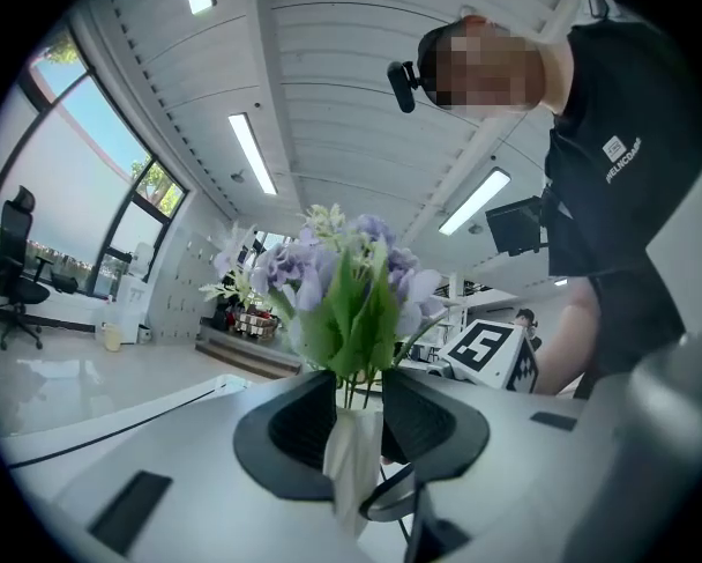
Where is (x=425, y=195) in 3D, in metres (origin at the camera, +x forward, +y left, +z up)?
(2.065, -0.984, 1.144)

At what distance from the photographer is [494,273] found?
296.1cm

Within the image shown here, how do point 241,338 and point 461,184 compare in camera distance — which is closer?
point 461,184

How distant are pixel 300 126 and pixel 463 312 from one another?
3820 millimetres

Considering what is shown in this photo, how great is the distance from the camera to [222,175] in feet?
7.584

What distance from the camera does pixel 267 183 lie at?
1.926 m

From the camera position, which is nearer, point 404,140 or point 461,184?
point 404,140

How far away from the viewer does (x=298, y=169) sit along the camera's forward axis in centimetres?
208.5

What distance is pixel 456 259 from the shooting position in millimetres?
3333

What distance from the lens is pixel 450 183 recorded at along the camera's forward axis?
5.104 feet

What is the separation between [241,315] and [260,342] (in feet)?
2.725

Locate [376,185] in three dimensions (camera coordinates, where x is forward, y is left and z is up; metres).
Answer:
(2.120, -0.338, 1.276)

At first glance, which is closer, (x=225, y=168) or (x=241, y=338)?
(x=225, y=168)

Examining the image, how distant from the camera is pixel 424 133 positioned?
1.276m

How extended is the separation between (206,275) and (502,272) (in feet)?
18.543

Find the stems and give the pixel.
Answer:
(353, 382)

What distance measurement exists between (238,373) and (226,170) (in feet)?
10.339

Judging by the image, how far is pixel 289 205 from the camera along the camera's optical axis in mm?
2955
